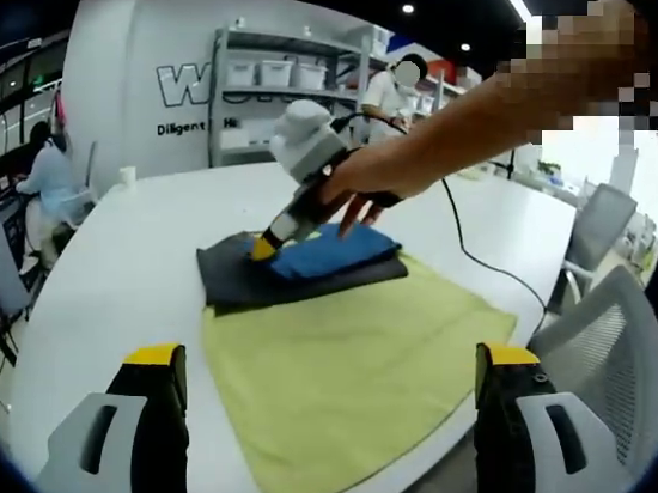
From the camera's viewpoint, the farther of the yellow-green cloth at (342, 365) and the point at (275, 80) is the point at (275, 80).
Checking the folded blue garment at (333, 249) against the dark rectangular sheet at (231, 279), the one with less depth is the dark rectangular sheet.
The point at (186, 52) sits 1687 mm from the camera.
